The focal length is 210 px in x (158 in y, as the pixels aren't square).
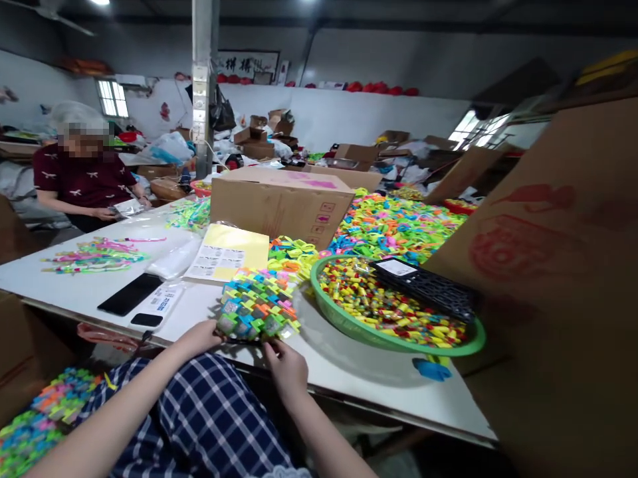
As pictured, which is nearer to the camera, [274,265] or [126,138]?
[274,265]

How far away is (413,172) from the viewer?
4239mm

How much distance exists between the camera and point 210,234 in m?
0.69

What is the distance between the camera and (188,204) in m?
0.98

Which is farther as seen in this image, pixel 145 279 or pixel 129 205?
pixel 129 205

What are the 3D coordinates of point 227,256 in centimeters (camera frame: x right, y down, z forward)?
(-30.7, 7.9, 65.5)

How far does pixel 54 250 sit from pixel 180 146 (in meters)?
1.98

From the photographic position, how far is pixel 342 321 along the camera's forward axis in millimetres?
499

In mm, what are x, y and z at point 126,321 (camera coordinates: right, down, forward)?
(-413, 246, 348)

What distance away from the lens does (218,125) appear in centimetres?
122.0

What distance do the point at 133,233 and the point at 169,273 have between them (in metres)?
0.36

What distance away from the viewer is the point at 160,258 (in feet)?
1.83

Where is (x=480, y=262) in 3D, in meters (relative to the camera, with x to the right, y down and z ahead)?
(0.377, 0.079, 0.691)

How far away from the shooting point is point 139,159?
1730 millimetres

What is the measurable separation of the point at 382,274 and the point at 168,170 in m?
2.03

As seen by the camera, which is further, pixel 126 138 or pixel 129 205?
pixel 126 138

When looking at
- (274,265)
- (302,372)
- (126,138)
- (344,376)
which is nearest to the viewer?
(302,372)

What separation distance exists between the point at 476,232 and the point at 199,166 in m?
1.52

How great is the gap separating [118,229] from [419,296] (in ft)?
3.43

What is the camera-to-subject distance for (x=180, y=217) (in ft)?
2.86

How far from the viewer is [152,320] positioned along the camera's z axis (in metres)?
0.37

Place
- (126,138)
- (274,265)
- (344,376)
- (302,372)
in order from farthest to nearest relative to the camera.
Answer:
(126,138) → (274,265) → (344,376) → (302,372)

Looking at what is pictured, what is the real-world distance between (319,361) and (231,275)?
343mm
